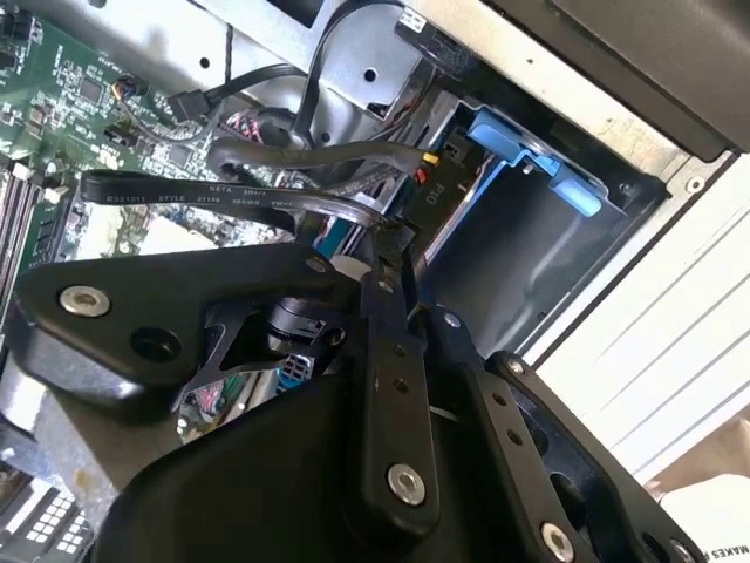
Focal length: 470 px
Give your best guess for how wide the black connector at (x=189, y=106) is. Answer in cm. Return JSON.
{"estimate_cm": 2.0}
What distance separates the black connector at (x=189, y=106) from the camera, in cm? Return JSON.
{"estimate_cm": 24.4}
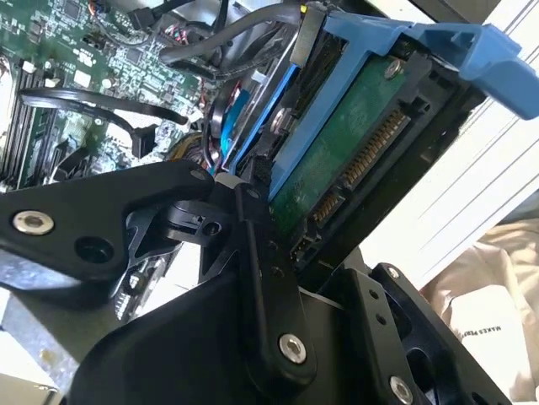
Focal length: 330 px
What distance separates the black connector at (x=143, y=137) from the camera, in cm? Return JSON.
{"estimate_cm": 16.7}
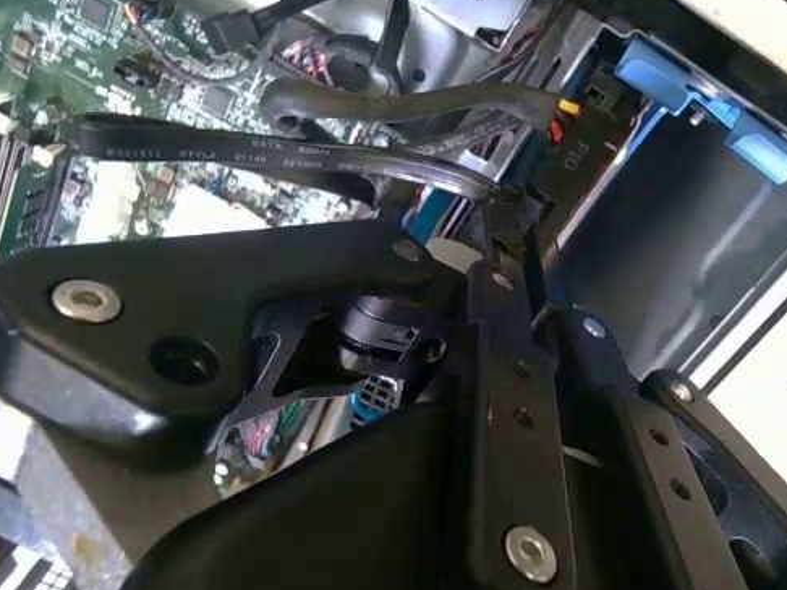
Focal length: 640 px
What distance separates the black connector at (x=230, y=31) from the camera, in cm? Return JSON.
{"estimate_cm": 24.5}
